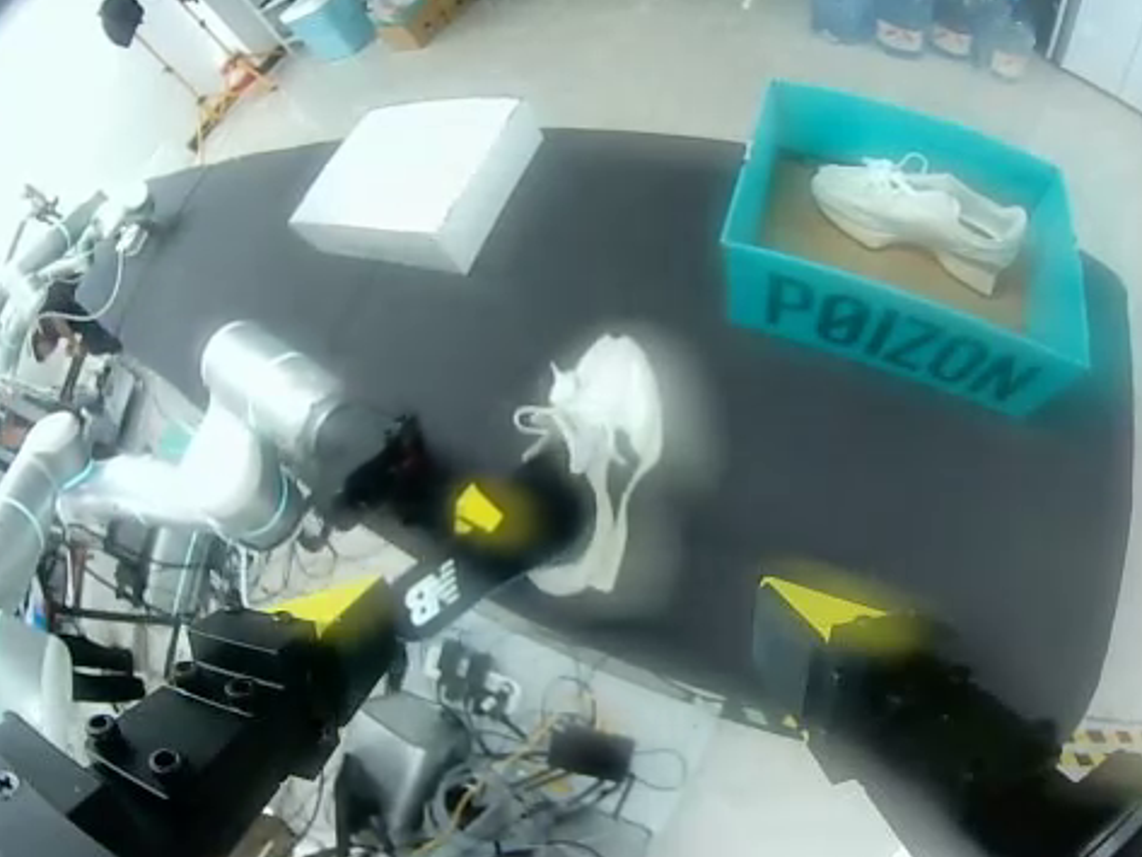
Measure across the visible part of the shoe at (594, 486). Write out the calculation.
True size ≈ 25.6 cm
Edges: (582, 355), (604, 591)
Size in the image = √((604 − 582)² + (591 − 355)²) = 237 px
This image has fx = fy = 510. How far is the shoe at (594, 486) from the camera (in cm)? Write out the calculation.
Depth = focal length × true size / size in the image = 510 × 25.6 / 237 = 55.1 cm
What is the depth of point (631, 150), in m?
0.72
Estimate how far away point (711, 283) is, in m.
0.61
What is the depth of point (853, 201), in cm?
53.0
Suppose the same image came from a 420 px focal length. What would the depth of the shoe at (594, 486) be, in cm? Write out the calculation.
Depth = focal length × true size / size in the image = 420 × 25.6 / 237 = 45.4 cm
